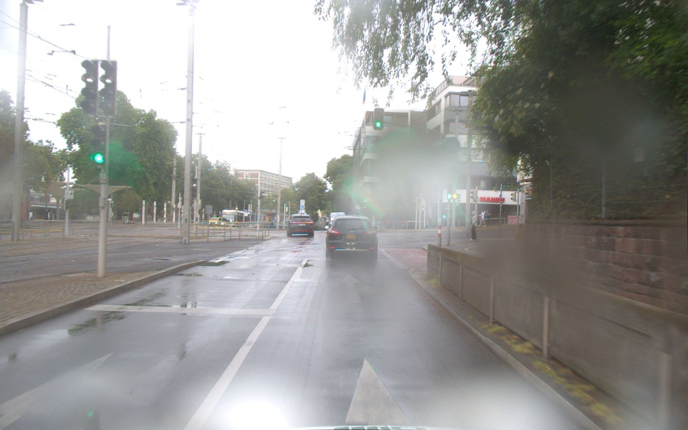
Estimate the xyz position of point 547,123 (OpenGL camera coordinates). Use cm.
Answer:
(436, 185, -1274)

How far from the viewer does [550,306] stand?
5936 mm

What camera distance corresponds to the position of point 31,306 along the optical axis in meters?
7.43

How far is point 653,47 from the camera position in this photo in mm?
8575

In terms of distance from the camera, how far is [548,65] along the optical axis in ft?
35.5

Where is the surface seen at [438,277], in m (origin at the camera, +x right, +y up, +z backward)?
(1.89, -1.35, -12.39)

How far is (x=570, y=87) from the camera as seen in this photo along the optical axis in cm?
1073

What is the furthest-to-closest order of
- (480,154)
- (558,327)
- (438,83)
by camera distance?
(480,154) > (438,83) > (558,327)

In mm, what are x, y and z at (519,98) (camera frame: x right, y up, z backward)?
(3365, 2146, -11474)

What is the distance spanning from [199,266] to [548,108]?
32.1 ft

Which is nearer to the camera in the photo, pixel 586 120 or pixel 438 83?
pixel 586 120

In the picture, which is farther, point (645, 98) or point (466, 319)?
point (645, 98)

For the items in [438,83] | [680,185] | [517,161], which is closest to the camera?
[680,185]

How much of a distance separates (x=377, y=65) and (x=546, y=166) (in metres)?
4.71

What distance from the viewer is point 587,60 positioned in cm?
1150

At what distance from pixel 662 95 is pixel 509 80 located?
3741 millimetres

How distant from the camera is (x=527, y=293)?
6.74m

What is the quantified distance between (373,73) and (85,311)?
6.46m

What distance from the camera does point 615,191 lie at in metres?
9.81

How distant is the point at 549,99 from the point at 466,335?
17.3 feet

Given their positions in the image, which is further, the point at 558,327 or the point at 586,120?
the point at 586,120

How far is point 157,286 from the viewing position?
36.3 ft

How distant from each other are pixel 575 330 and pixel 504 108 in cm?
734
